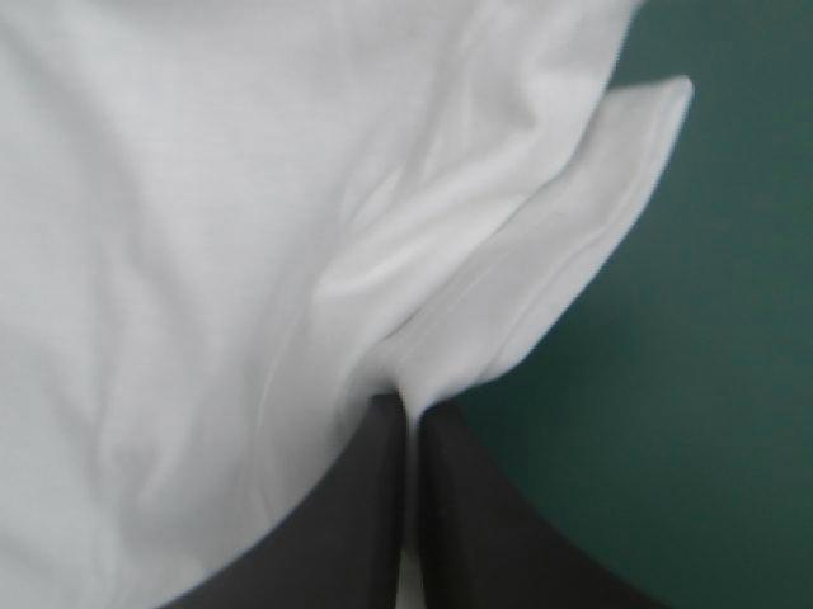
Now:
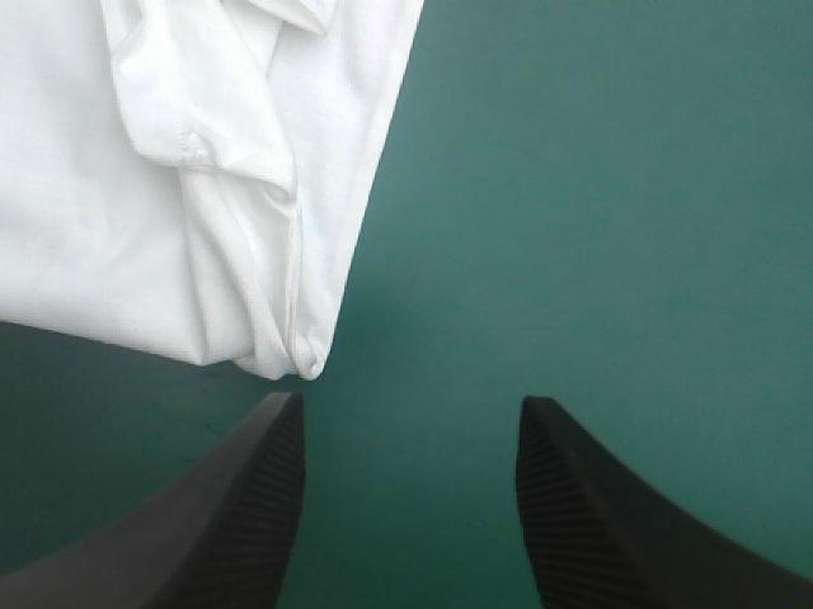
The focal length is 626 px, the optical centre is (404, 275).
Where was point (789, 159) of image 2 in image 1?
out of view
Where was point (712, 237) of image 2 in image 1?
out of view
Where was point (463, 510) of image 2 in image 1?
out of view
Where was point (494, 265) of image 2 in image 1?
out of view
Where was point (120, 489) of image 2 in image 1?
out of view
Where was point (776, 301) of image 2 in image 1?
out of view
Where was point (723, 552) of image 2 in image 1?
on the gripper
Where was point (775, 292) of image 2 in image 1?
out of view
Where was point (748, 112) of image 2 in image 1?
out of view
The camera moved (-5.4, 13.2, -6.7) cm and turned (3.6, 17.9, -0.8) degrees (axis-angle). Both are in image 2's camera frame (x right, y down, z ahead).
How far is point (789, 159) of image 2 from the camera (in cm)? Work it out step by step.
In image 1: out of view, so can't triangulate
Estimated depth ~ 28.6 cm
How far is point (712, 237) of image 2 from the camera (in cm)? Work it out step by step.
In image 1: out of view, so can't triangulate
Estimated depth ~ 28.2 cm
